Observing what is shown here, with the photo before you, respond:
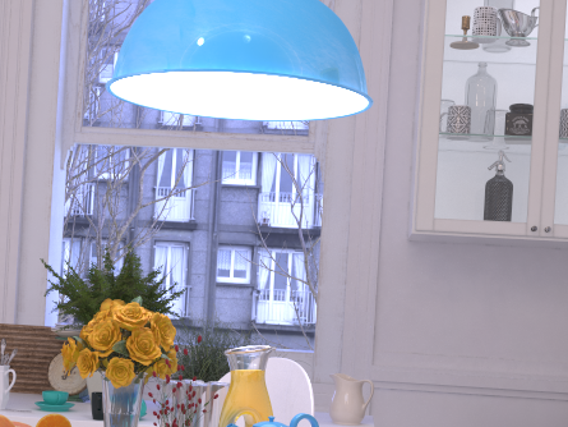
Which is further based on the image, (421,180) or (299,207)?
(299,207)

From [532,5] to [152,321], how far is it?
2.09m

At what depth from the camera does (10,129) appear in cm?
426

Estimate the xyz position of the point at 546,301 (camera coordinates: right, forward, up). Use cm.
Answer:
(94, 408, -32)

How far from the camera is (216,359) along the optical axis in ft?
11.6

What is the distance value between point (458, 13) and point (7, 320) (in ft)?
6.46

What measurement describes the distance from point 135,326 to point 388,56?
2.24 metres

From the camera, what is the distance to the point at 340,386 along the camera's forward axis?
3.48 meters

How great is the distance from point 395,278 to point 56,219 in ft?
4.31

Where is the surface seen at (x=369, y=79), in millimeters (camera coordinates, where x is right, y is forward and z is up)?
(310, 4184, 482)

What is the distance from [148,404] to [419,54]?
1.54 m

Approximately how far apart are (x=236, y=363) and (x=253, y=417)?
0.36 feet

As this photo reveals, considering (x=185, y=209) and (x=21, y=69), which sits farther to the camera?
(x=185, y=209)

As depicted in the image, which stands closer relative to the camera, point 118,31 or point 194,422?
point 194,422

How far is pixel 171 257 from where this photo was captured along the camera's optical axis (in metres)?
7.55

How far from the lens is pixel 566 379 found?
4030 millimetres

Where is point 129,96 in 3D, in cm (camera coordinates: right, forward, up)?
(-34, 254, 26)

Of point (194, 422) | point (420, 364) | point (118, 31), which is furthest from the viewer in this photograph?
point (118, 31)

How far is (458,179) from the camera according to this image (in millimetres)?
3740

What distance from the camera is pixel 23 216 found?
4271 mm

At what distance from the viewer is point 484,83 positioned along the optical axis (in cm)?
376

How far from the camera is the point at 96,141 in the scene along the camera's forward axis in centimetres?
437

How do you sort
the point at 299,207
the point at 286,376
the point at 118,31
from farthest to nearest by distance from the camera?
the point at 299,207 → the point at 118,31 → the point at 286,376
